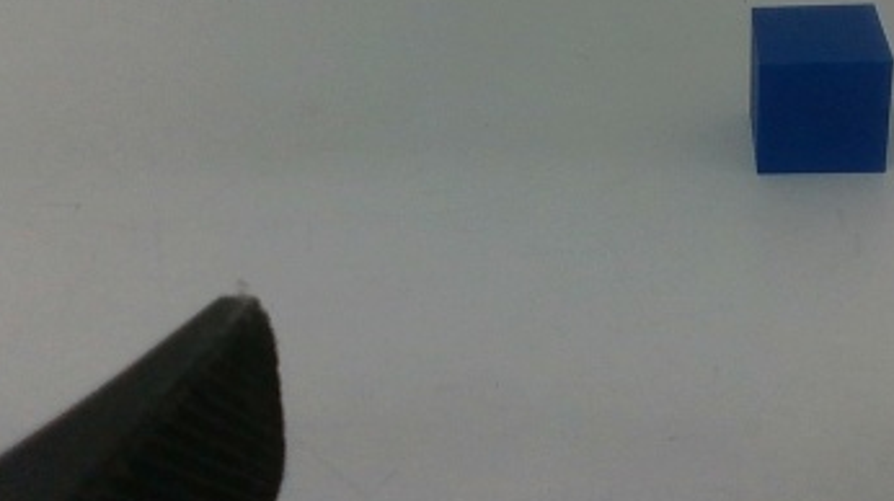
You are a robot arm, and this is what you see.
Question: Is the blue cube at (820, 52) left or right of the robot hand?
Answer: right

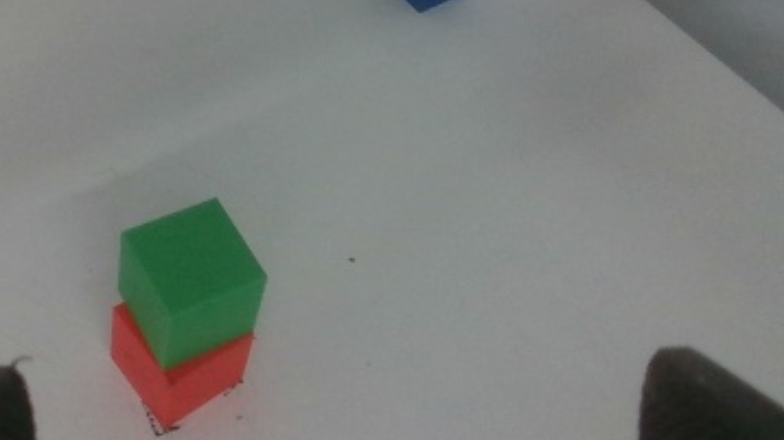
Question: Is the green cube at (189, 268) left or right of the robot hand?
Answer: left

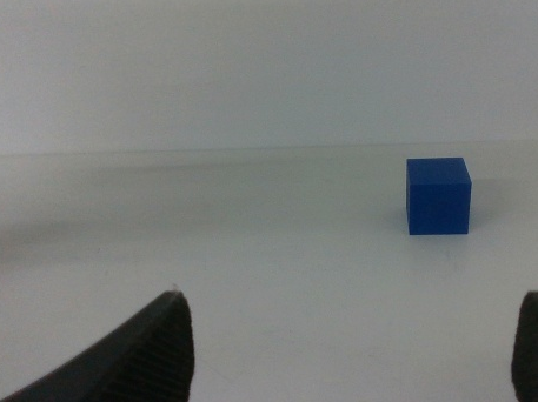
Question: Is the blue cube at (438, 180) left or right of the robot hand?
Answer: right

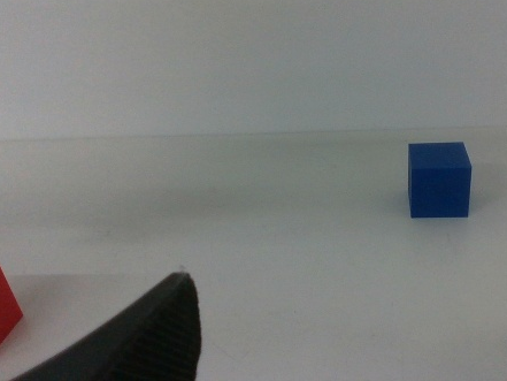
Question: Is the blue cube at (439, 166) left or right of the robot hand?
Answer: right

